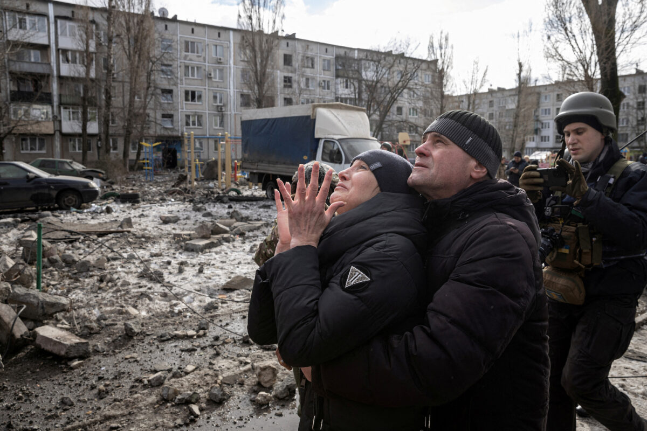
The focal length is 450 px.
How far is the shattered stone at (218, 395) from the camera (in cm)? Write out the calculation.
Edges: (207, 395), (229, 395)
Real span ≈ 17.1 cm
Span in the image = 229 - 207 = 22 px
Depth = focal length · real span / span in the image = 450 · 17.1 / 22 = 349.8 cm
